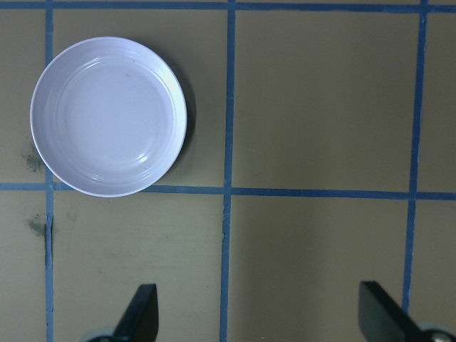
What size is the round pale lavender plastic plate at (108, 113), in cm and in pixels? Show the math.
Real size ≈ 19.7 cm
Edge pixels: (108, 37), (108, 197)
Apparent size = 197 - 37 = 160 px
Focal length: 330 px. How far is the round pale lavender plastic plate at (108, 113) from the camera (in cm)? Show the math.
Distance from the camera = focal length * real size / apparent size = 330 * 19.7 / 160 = 40.6 cm
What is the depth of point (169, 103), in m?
0.42
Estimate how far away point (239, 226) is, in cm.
43.5
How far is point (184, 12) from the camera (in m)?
0.42
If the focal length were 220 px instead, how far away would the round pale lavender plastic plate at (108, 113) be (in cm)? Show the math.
Distance from the camera = focal length * real size / apparent size = 220 * 19.7 / 160 = 27.1 cm
